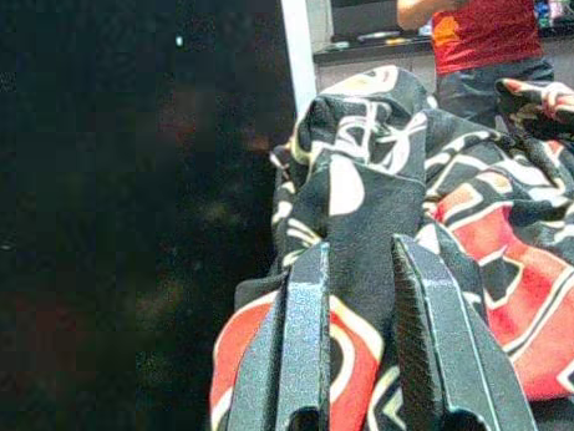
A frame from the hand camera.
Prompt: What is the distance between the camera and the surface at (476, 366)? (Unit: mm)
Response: Around 74 mm

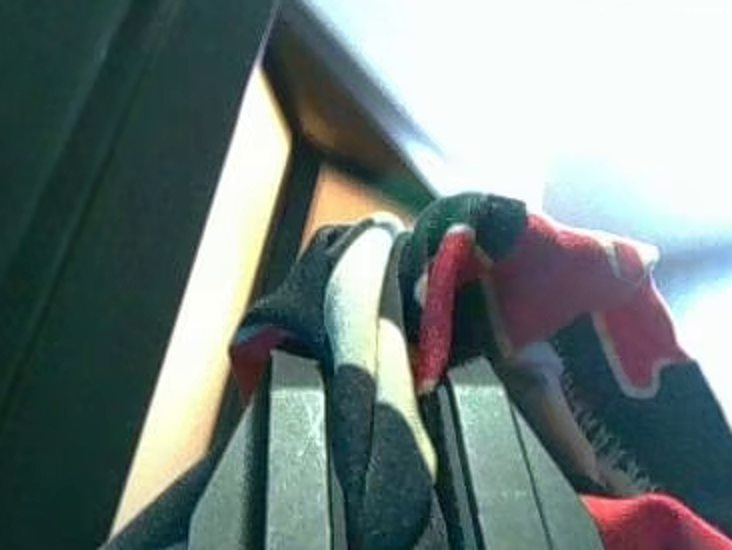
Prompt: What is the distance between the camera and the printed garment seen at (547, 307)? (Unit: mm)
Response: Around 122 mm

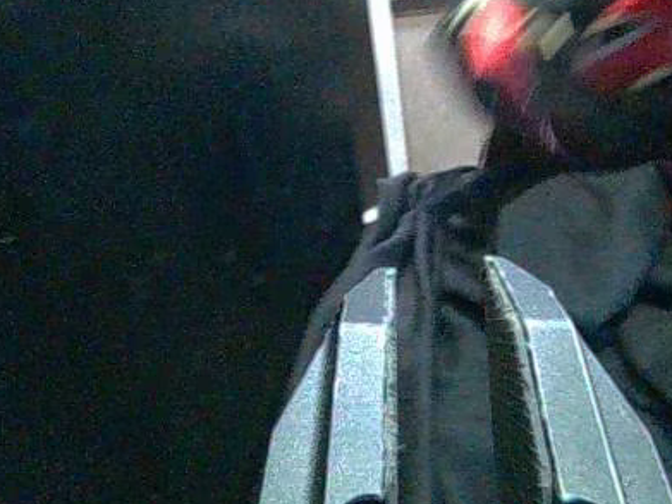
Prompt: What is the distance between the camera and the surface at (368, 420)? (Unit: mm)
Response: Around 80 mm

